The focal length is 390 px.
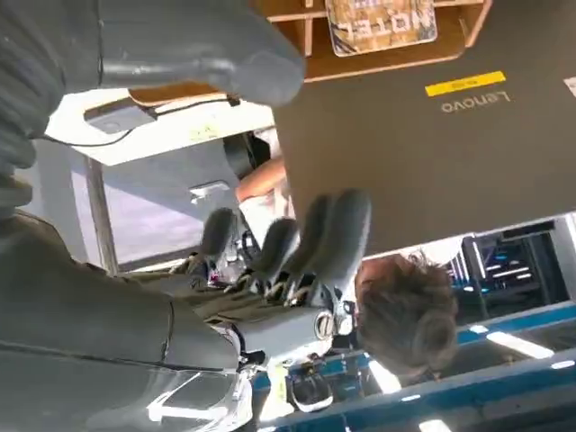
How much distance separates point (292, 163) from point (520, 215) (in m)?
0.18

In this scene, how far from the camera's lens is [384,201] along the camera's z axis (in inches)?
12.23

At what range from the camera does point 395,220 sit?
0.989 feet

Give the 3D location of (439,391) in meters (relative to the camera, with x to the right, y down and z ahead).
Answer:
(1.516, 1.760, 3.819)

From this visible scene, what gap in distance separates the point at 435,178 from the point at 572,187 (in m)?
0.10

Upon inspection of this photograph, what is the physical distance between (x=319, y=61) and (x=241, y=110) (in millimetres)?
390

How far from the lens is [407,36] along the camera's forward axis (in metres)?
0.20

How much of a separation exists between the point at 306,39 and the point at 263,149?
0.83m

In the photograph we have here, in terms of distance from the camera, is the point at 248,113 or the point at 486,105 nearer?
the point at 486,105

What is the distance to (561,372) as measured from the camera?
3.72 m

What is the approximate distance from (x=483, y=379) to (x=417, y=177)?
4.27 meters

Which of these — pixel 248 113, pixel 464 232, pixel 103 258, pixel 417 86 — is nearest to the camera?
pixel 464 232

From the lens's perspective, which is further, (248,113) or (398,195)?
(248,113)

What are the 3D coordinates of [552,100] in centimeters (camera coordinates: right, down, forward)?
(23.3, -10.2, 33.6)

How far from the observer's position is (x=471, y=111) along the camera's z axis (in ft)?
1.12

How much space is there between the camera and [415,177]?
31.8cm

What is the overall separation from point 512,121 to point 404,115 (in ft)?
0.30

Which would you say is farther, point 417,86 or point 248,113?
point 248,113

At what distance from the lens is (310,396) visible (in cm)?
204.9

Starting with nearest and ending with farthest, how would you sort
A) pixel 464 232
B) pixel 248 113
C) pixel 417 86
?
pixel 464 232 < pixel 417 86 < pixel 248 113

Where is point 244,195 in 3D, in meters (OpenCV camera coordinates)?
(-0.112, -0.052, 1.010)

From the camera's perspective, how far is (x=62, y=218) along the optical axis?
4.716 ft

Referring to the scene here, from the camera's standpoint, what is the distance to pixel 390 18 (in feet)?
0.64
